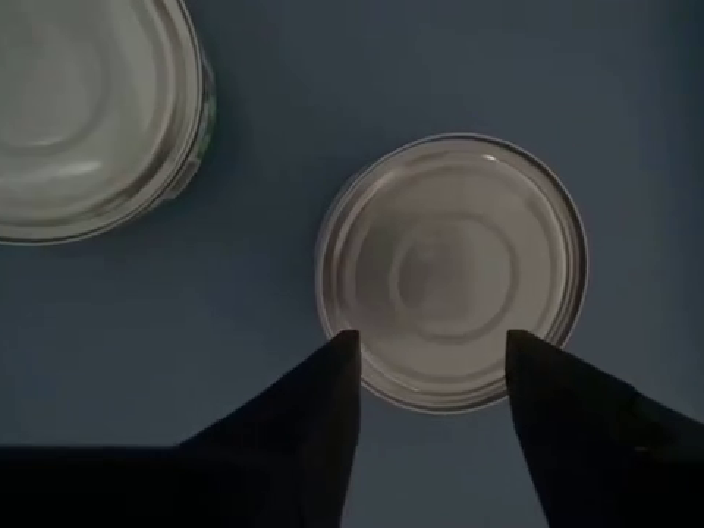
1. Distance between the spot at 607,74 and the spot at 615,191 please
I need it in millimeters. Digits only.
44
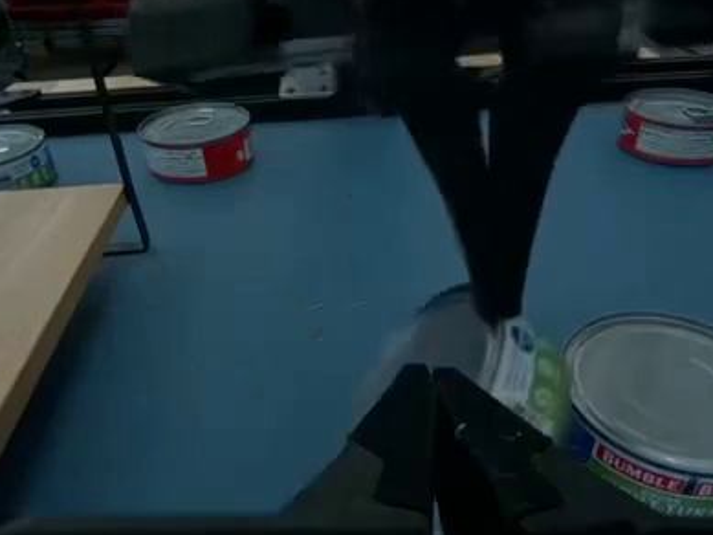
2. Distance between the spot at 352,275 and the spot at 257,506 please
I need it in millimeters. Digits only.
155
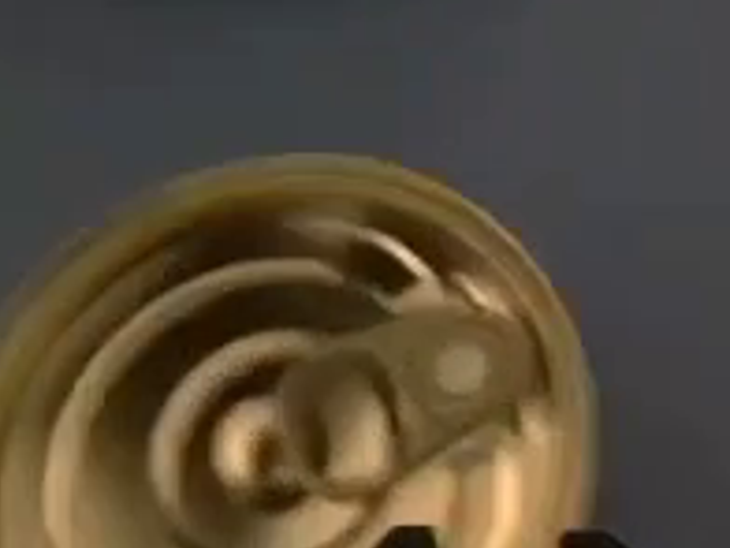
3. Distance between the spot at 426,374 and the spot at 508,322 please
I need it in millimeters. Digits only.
11
